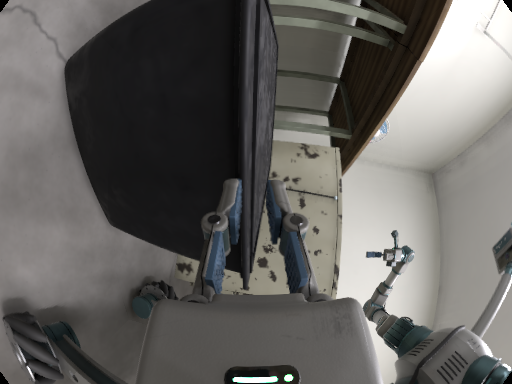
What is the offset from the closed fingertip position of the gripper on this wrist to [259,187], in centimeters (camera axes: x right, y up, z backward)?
(0.7, 1.6, -16.7)

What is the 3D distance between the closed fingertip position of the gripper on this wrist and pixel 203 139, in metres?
0.08

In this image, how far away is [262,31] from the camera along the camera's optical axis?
5.74 inches

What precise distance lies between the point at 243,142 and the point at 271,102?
0.29 metres

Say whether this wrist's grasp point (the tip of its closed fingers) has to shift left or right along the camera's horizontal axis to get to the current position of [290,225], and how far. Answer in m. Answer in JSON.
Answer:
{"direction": "right", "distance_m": 0.020}

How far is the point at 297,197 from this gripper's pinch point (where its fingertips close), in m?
0.58

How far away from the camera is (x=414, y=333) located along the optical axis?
0.927ft

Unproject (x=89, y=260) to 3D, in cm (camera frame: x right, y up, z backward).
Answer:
(-32.6, -13.4, -24.9)

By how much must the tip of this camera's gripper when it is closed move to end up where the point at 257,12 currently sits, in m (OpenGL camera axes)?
(0.002, 0.152, 0.034)

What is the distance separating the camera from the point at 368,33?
0.39 m

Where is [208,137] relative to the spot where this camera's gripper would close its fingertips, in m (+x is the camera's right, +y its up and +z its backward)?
(-0.042, 0.058, -0.026)

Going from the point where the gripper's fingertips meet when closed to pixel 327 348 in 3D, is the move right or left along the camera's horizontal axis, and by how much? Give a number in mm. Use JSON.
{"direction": "right", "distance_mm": 21}

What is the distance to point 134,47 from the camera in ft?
0.39

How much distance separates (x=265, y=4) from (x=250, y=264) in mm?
352

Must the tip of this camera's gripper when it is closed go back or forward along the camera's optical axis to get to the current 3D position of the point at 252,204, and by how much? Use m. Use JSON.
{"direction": "forward", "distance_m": 0.072}

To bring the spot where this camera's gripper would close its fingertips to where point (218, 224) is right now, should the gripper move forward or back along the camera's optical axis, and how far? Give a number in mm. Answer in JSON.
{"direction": "back", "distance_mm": 38}

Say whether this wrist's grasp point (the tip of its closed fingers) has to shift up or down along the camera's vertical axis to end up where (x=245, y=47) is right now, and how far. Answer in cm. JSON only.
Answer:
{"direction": "up", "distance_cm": 10.9}

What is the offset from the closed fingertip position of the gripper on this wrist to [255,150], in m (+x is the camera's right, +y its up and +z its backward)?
(0.001, 0.047, -0.036)

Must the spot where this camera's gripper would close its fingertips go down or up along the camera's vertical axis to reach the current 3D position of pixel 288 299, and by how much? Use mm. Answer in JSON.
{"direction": "down", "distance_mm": 28}

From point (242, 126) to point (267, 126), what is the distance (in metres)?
0.22
